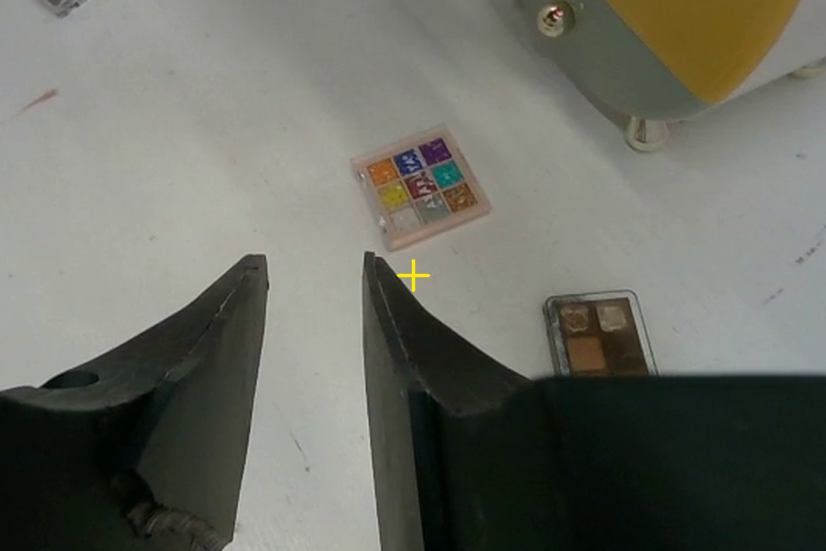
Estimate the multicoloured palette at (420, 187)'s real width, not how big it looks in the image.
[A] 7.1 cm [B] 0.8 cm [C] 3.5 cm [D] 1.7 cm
[A] 7.1 cm
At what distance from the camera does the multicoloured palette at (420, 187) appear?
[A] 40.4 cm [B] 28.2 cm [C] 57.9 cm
[A] 40.4 cm
